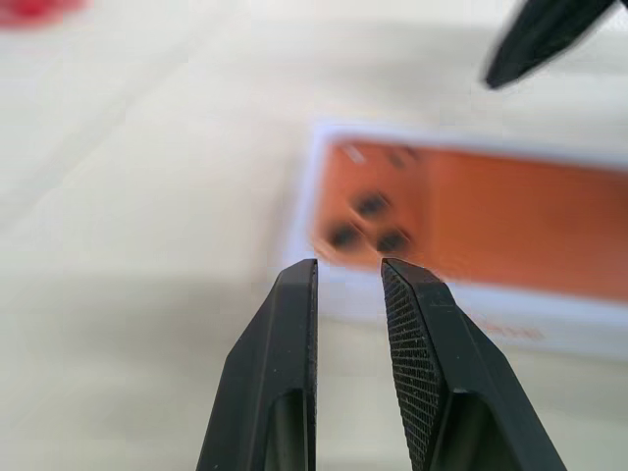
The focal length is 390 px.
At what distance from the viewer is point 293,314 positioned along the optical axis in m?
0.071

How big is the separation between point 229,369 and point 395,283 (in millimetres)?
40

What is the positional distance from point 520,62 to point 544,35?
0.013 meters

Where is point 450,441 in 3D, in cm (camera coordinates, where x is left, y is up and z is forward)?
(-2.2, -3.3, 6.2)

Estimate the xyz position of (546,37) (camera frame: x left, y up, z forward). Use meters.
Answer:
(-0.101, 0.088, 0.167)

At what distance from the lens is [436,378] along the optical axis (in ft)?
0.197

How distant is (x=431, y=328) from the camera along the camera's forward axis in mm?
67

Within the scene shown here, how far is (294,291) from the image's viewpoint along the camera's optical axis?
0.255 feet

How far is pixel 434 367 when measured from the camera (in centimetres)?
6.1

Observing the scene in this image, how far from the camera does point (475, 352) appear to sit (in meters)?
0.063

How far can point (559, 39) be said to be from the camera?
0.538ft

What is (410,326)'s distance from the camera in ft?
0.241

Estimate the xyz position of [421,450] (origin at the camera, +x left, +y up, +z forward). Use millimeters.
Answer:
(-19, -37, 67)

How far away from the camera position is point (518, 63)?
175 millimetres
